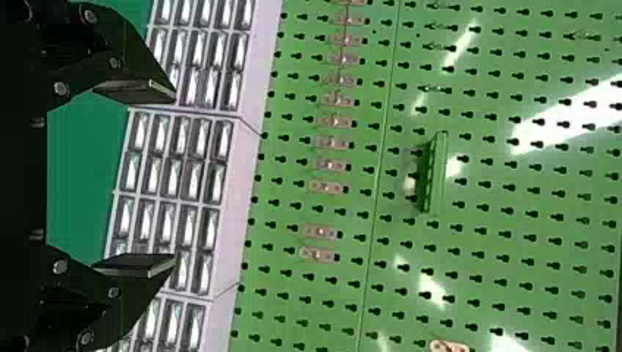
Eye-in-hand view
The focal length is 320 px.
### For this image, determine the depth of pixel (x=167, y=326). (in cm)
approximately 55.1 cm

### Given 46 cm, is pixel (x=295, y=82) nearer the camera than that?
no

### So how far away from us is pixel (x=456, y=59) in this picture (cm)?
approximately 70.4 cm

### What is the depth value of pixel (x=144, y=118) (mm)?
approximately 596 mm

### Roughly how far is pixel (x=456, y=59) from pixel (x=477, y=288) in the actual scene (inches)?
approximately 19.6 in

